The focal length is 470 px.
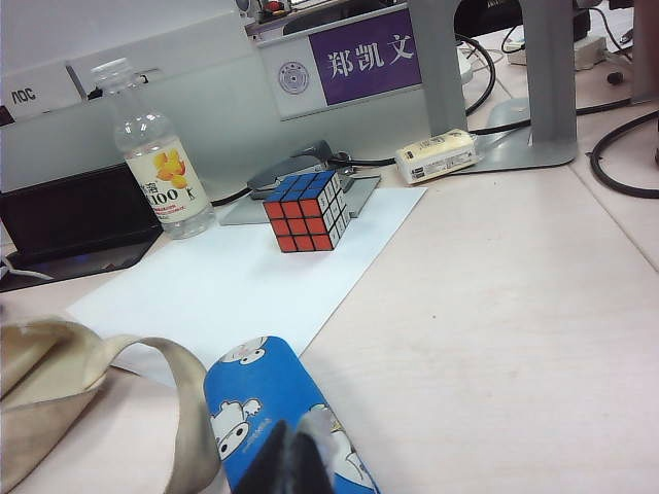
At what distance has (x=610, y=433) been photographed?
0.226m

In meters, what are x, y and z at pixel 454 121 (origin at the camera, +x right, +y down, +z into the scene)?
(0.137, -0.142, 0.541)

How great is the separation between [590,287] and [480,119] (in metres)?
0.376

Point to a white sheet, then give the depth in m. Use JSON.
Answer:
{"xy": [238, 283], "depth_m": 0.440}

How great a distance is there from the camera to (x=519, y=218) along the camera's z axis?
40.5 centimetres

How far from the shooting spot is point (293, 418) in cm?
24.0

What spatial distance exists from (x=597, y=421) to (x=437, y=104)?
1.281 feet

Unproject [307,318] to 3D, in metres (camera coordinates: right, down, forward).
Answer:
(-0.022, 0.057, 0.365)

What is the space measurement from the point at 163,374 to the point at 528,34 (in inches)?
17.87

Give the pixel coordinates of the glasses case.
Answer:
(263, 396)

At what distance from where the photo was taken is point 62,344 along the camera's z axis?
0.410 metres

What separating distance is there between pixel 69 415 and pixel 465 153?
428 millimetres

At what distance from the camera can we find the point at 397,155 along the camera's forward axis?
526 mm

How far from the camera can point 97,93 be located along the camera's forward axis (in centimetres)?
71.9

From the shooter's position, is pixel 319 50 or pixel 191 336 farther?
pixel 319 50

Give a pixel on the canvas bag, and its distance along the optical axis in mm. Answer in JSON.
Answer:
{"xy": [45, 379], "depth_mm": 390}

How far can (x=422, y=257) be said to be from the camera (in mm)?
393

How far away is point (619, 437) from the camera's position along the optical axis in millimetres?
223

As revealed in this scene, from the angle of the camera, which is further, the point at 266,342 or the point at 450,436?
the point at 266,342

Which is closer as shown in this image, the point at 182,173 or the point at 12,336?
the point at 12,336
